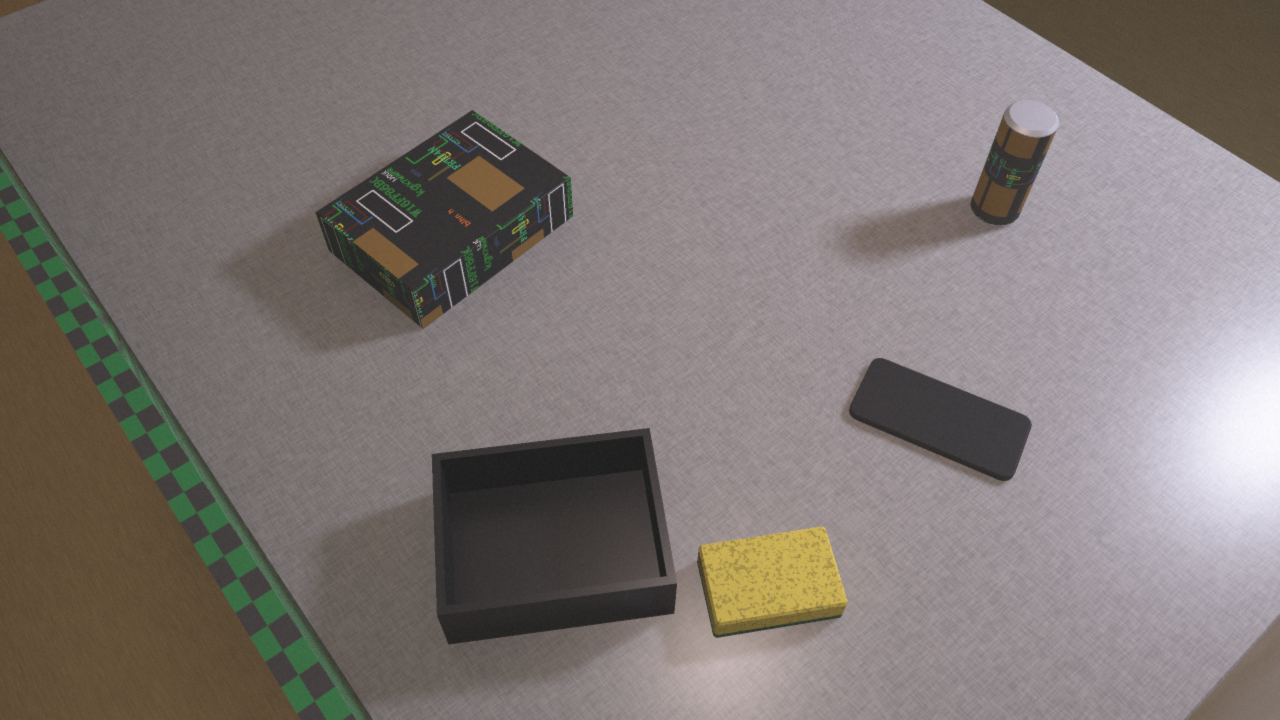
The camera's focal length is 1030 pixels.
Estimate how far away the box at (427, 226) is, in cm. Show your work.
True size: about 21.9 cm
Endpoints: (361, 276), (530, 150)
Apparent size = sqrt((530 - 361)^2 + (276 - 150)^2) = 211 px
Distance from the camera = focal length * true size / apparent size = 1030 * 21.9 / 211 = 106.9 cm
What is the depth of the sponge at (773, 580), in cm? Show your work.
True size: about 11.1 cm
Endpoints: (704, 592), (837, 570)
Apparent size = sqrt((837 - 704)^2 + (592 - 570)^2) = 135 px
Distance from the camera = focal length * true size / apparent size = 1030 * 11.1 / 135 = 84.7 cm
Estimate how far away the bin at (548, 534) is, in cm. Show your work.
True size: about 15.6 cm
Endpoints: (536, 441), (561, 628)
Apparent size = sqrt((561 - 536)^2 + (628 - 441)^2) = 189 px
Distance from the camera = focal length * true size / apparent size = 1030 * 15.6 / 189 = 85.0 cm
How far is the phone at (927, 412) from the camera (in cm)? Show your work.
True size: about 15.6 cm
Endpoints: (860, 386), (1022, 451)
Apparent size = sqrt((1022 - 860)^2 + (451 - 386)^2) = 175 px
Distance from the camera = focal length * true size / apparent size = 1030 * 15.6 / 175 = 91.8 cm
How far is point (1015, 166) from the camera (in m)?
1.040
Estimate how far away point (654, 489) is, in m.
0.853
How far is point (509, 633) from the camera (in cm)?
83.8
